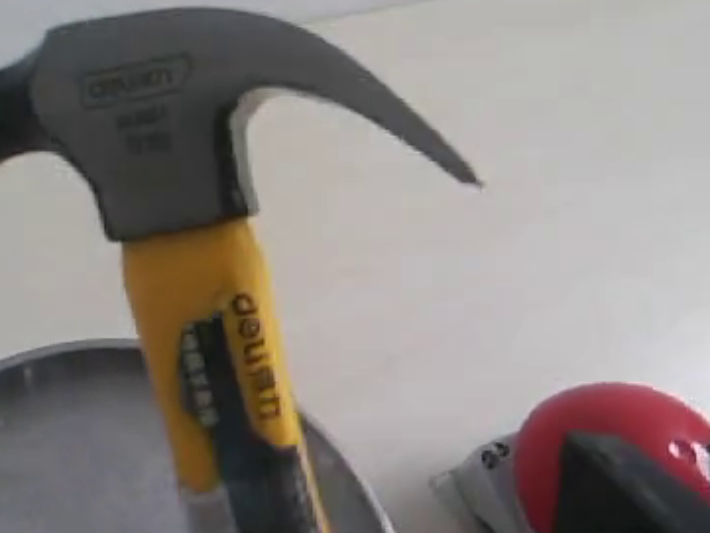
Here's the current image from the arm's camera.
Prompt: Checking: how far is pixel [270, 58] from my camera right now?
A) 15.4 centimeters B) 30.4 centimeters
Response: A

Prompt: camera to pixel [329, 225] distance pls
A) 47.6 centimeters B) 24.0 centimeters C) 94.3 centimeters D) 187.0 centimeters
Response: A

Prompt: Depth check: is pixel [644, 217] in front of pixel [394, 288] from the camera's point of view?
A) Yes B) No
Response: B

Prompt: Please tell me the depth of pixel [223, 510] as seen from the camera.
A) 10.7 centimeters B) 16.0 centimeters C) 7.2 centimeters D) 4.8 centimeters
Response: B

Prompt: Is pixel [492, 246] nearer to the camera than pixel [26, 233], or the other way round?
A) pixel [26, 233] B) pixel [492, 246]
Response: A

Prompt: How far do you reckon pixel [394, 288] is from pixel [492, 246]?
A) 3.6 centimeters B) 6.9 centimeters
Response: B

